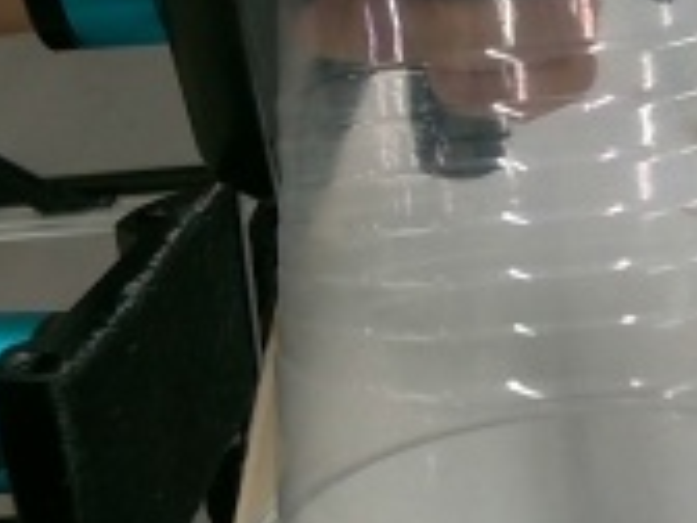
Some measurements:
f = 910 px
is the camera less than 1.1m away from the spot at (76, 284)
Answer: No.
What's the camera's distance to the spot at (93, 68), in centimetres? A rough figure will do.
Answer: The spot at (93, 68) sits about 230cm away.
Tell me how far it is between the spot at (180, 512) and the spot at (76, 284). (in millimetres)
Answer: About 1540mm apart.
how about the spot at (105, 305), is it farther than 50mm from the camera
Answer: Yes.
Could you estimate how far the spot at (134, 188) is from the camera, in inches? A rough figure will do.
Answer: Approximately 68in.
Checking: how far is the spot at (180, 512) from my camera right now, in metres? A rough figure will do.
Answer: About 0.09m from the camera.
